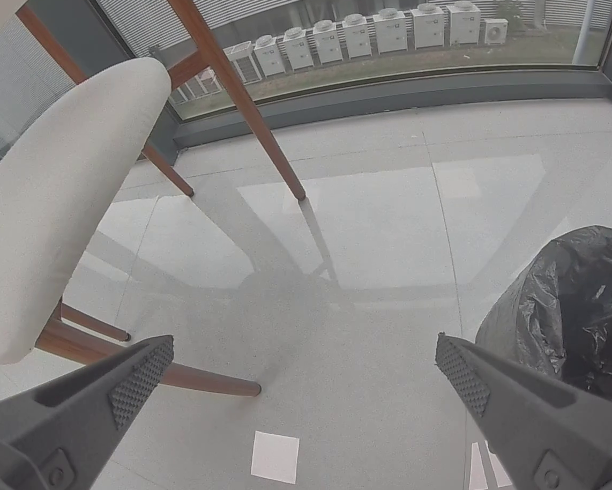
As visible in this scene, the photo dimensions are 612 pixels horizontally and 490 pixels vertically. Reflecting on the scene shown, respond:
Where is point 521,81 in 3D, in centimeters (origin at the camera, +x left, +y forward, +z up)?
(-58.5, 55.2, 41.4)

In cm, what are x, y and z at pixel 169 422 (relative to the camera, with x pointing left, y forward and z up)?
(26.7, 48.2, -36.4)

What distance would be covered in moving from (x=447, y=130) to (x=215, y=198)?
616mm

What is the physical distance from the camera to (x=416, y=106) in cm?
65.7

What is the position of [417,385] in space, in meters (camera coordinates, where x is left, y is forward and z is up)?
(-0.178, 0.415, -0.229)

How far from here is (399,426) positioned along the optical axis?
396mm

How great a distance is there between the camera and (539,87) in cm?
54.3

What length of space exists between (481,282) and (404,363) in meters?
0.20

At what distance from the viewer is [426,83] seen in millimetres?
631

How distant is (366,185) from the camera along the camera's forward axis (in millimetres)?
600

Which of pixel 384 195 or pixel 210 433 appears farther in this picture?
pixel 384 195

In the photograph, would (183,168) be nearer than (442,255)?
No

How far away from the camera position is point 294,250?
1.896 feet

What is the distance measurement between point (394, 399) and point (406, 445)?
0.256 ft

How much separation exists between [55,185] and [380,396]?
0.49 metres

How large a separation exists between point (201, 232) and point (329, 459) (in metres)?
0.55

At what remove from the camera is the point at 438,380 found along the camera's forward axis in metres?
0.41

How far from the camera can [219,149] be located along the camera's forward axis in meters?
0.79

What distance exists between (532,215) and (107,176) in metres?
0.67

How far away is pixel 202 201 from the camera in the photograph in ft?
2.33
